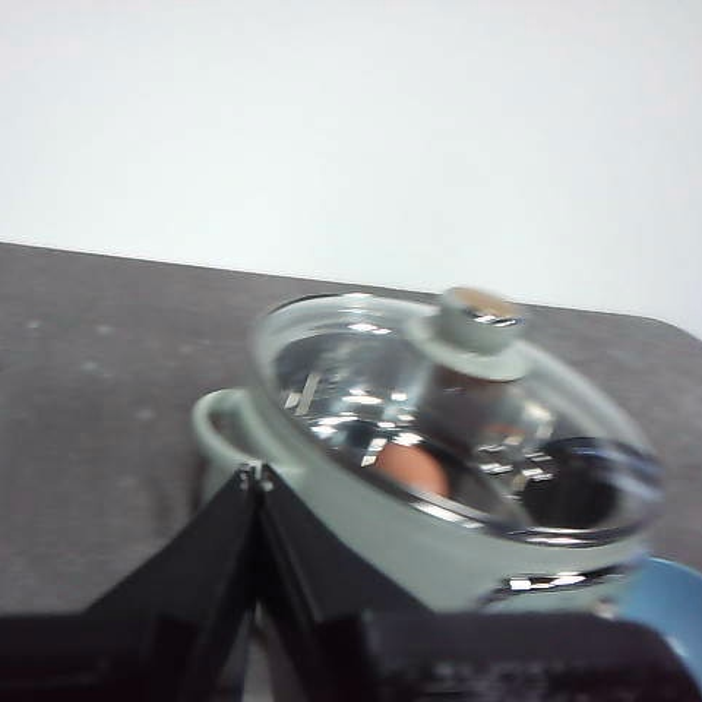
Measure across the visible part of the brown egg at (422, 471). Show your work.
Actual size ≈ 4.4 cm
Endpoints: (383, 452), (448, 484)
Apparent size = √((448 − 383)² + (484 − 452)²) = 72 px
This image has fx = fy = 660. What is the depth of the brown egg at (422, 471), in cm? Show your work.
Distance = focal length × actual size / apparent size = 660 × 4.4 / 72 = 40.3 cm
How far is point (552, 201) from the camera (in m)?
0.935
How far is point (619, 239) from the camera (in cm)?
100.3
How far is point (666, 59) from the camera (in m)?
0.845
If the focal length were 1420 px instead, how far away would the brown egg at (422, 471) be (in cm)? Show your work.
Distance = focal length × actual size / apparent size = 1420 × 4.4 / 72 = 86.8 cm
